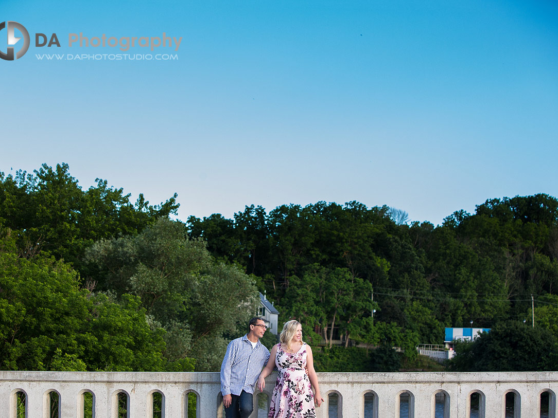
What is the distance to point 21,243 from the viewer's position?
32721 mm

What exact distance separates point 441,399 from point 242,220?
1402 inches

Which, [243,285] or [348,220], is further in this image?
[348,220]

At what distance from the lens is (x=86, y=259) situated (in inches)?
1098

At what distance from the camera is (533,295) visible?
66183 mm

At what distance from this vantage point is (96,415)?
603cm

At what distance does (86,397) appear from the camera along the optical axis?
12927 millimetres

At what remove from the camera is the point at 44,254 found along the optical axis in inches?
1108

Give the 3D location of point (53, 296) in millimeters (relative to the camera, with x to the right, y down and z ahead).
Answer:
(-5836, 2268, 15545)

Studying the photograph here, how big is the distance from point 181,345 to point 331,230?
4623 centimetres

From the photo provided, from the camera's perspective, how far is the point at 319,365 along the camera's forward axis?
4923cm

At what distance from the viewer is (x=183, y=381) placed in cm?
593

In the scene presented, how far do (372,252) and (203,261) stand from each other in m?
43.9

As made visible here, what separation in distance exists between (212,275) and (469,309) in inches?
1670

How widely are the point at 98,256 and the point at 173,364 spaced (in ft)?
32.2

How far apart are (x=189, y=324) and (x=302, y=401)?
69.9ft

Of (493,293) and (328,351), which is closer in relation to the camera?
(328,351)

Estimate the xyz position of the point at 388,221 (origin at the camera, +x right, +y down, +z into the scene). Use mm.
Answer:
(13603, 1605, 74809)

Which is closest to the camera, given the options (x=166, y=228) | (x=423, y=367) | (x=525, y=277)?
(x=166, y=228)

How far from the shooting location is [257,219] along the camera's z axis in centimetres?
6843

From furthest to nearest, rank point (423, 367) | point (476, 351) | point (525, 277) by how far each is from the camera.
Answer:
point (525, 277), point (423, 367), point (476, 351)

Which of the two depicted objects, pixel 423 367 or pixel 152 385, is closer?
pixel 152 385

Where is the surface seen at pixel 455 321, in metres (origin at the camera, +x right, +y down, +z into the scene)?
(18.30, 11.65, 62.45)
